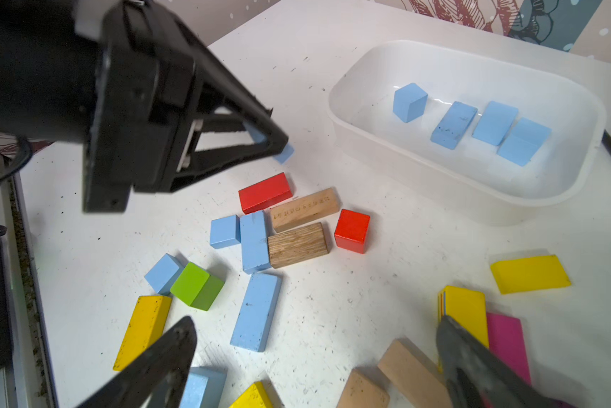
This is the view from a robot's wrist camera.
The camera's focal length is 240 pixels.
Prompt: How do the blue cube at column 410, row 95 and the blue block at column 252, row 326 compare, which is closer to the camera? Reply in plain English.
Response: The closer one is the blue block.

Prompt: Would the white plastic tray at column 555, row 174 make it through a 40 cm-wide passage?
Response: yes

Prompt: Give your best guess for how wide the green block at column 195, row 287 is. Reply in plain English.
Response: Approximately 4.1 cm.

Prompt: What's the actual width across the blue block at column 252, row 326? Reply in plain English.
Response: Close to 3.1 cm.

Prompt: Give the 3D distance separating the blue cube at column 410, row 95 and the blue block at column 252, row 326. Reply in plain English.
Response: roughly 30.2 cm

